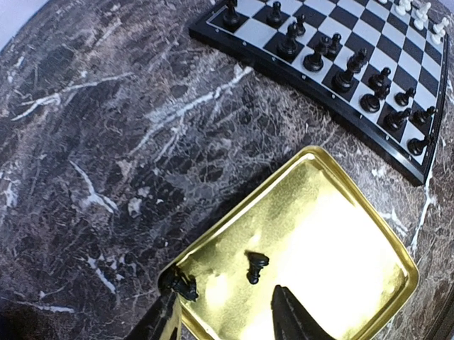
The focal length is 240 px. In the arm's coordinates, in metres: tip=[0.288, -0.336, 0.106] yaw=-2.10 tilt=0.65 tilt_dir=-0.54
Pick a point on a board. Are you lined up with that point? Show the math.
Board: at (367, 24)
Spot straight below the gripper: (225, 266)
Error right in the picture ≈ 0.174 m
Error up in the picture ≈ 0.245 m
Picture right, in the arm's axes = (cos(yaw), sin(yaw)) = (cos(-2.10), sin(-2.10)) = (-0.505, -0.863)
Picture up, in the arm's axes = (-sin(yaw), cos(yaw)) = (0.863, -0.505)
Move = error right × picture right + error up × picture up = 0.174 × (-0.505, -0.863) + 0.245 × (0.863, -0.505) = (0.124, -0.274) m
Goal = tip + move = (0.288, -0.336) + (0.124, -0.274) = (0.412, -0.610) m
Distance to move = √(0.124² + (-0.274)²) = 0.301 m
Lined up (within 0.02 m)? 0.301 ≥ 0.02, so no
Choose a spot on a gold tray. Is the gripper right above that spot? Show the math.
Gold tray: at (330, 247)
Spot straight below the gripper: (225, 266)
Error right in the picture ≈ 0.087 m
Error up in the picture ≈ 0.010 m
Picture right, in the arm's axes = (cos(yaw), sin(yaw)) = (cos(-2.10), sin(-2.10)) = (-0.505, -0.863)
Picture up, in the arm's axes = (-sin(yaw), cos(yaw)) = (0.863, -0.505)
Move = error right × picture right + error up × picture up = 0.087 × (-0.505, -0.863) + 0.010 × (0.863, -0.505) = (-0.035, -0.080) m
Goal = tip + move = (0.288, -0.336) + (-0.035, -0.080) = (0.253, -0.416) m
Distance to move = √((-0.035)² + (-0.080)²) = 0.087 m
Lined up (within 0.02 m)? 0.087 ≥ 0.02, so no
